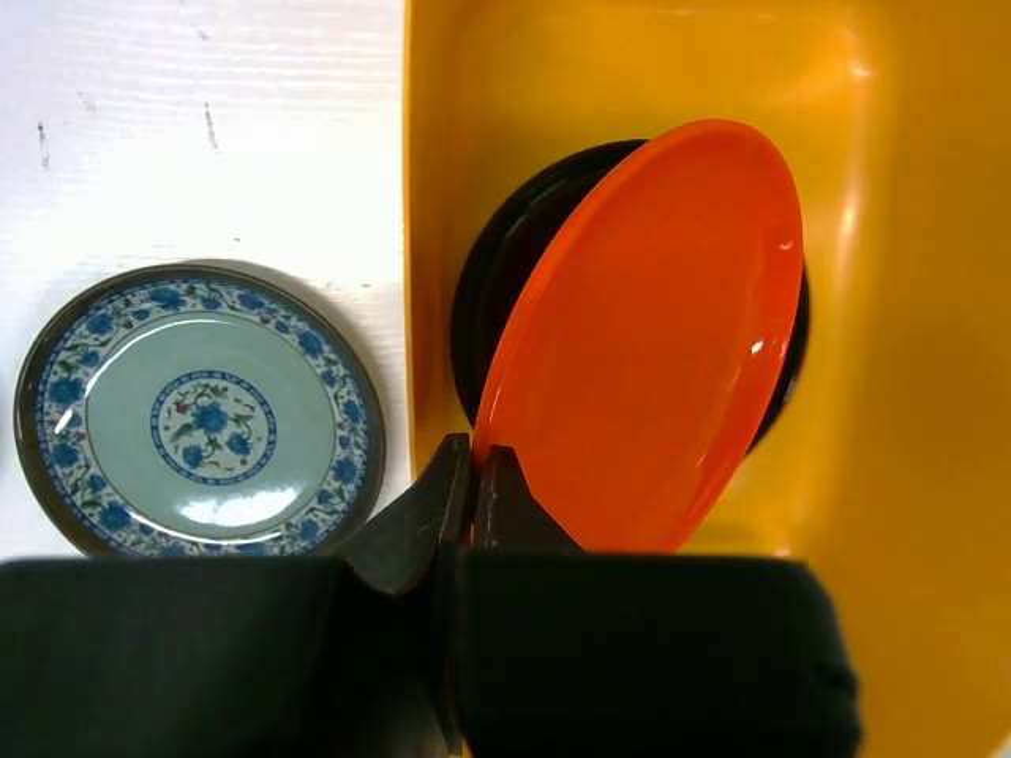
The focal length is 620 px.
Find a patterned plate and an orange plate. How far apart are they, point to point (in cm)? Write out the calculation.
Patterned plate: at (198, 417), depth ≈ 27.1 cm
Orange plate: at (640, 354), depth ≈ 17.9 cm
Difference across the image ≈ 17.5 cm
Depth difference = 27.1 − 17.9 = 9.2 cm
Straight-line distance = √(difference across the image² + depth difference²) = √(17.5² + 9.2²) = 19.8 cm
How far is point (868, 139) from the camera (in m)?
0.259
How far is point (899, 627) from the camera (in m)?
0.254
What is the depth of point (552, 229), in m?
0.223
